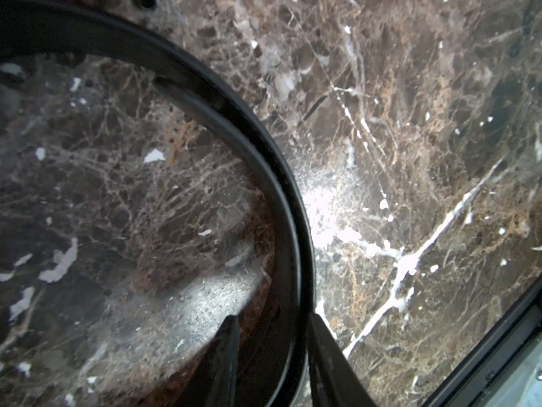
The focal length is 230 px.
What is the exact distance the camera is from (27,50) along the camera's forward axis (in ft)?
0.274

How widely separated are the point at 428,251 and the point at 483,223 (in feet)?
0.170

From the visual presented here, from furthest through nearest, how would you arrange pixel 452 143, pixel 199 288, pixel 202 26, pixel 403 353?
pixel 403 353 → pixel 452 143 → pixel 199 288 → pixel 202 26

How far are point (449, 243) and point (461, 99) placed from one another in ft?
0.295

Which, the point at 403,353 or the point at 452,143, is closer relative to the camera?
the point at 452,143

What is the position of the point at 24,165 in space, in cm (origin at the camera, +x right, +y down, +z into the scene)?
(-9.8, -1.4, 9.1)

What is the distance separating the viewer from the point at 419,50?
0.128m

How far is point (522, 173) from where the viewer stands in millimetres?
168

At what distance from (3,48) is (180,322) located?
12.7cm

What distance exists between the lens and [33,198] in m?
0.093

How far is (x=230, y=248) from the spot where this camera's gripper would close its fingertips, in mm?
41

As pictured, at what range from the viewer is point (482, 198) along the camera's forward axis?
0.162 metres

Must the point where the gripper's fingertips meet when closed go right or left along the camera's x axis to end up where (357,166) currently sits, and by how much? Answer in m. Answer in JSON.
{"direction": "right", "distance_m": 0.049}

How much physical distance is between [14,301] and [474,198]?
10.38 inches

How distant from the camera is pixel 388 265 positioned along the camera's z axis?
0.150m

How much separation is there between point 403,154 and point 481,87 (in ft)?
0.226

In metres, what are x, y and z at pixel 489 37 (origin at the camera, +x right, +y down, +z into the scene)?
(0.135, -0.096, 0.139)

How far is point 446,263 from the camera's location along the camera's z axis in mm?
164

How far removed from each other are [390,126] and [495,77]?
0.277ft

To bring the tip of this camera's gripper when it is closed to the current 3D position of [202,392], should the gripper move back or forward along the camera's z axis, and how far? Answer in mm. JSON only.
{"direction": "back", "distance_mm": 36}

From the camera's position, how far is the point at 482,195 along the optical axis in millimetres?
162

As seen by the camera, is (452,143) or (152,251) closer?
(152,251)

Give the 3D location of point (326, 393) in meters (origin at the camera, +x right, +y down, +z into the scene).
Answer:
(0.017, 0.054, 0.070)

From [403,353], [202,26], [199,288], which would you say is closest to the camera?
[202,26]

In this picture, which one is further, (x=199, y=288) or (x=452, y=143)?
(x=452, y=143)

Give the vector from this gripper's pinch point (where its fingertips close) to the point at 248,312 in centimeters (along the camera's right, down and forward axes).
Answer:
(-1.3, 0.8, 3.3)

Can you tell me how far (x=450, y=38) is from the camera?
0.132m
